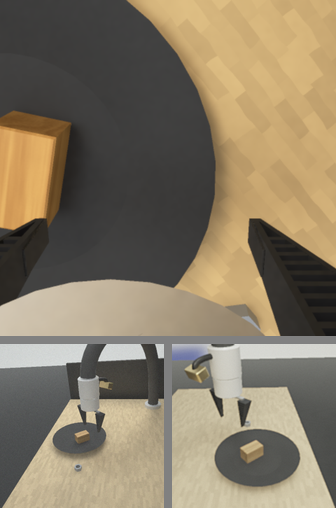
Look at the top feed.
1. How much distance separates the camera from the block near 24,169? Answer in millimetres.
Roughly 218 millimetres from the viewpoint.
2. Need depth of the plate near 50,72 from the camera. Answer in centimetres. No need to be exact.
About 24 centimetres from the camera.
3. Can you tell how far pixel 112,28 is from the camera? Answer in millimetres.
The depth is 218 millimetres.
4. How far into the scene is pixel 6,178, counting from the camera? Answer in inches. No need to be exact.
Somewhere near 9 inches.
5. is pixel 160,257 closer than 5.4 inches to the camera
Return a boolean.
false
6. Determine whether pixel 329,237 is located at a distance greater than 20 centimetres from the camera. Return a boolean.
true
